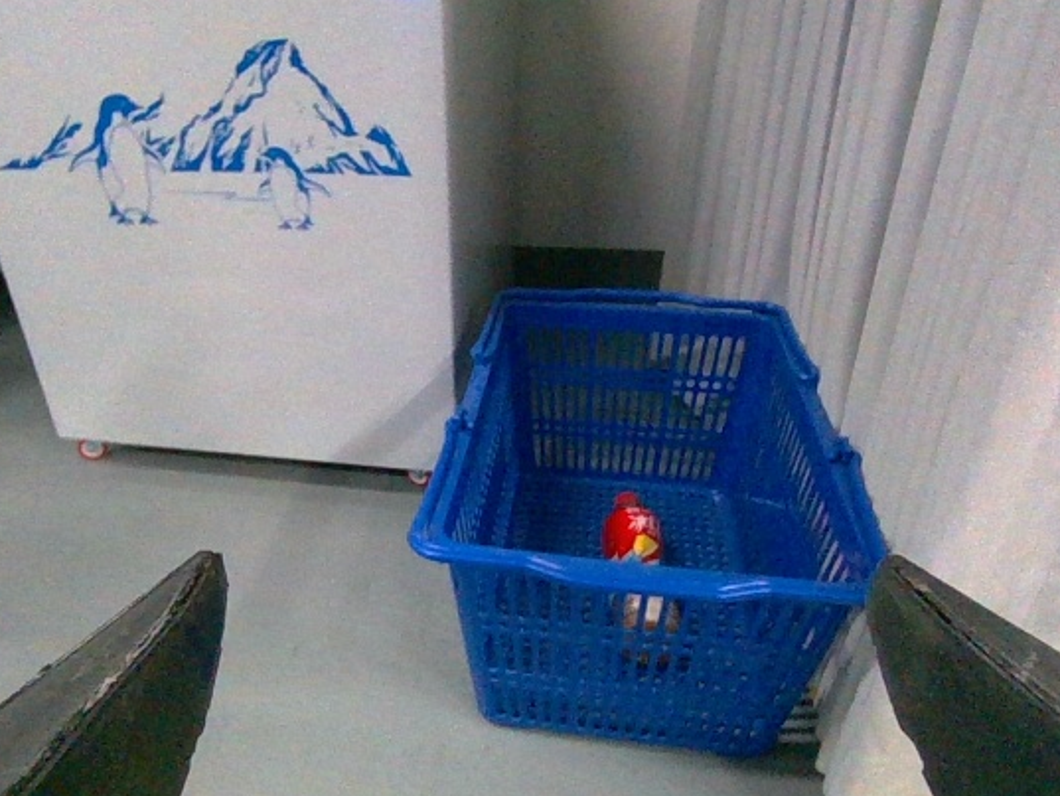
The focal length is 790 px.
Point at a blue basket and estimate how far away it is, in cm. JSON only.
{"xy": [575, 664], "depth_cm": 63.4}
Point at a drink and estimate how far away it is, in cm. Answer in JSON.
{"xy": [634, 534], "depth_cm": 80.9}
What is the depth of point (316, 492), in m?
0.93
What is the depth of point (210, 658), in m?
0.09
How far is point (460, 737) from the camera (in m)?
0.70
